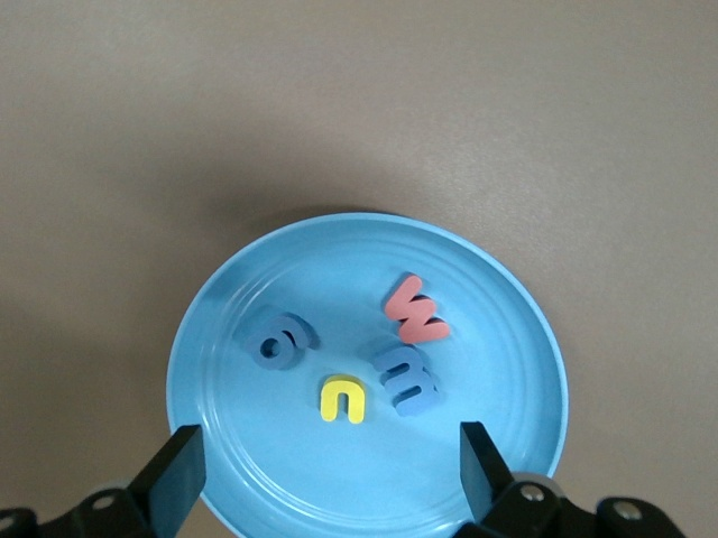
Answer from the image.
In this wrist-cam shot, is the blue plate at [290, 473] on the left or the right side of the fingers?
left
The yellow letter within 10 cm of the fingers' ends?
Yes.
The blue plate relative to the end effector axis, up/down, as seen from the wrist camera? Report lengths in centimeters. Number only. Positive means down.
6.1
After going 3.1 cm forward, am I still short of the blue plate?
Yes.
